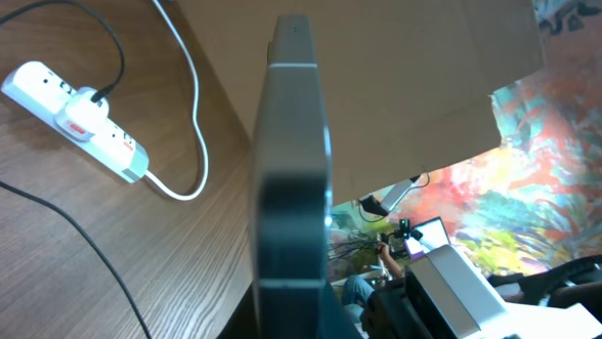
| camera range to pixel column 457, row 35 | 83.9 centimeters. |
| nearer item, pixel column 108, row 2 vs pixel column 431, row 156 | Pixel column 108, row 2. |
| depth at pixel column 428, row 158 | 96.9 centimeters. |
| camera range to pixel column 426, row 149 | 96.1 centimeters. |
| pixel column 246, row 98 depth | 96.5 centimeters. |
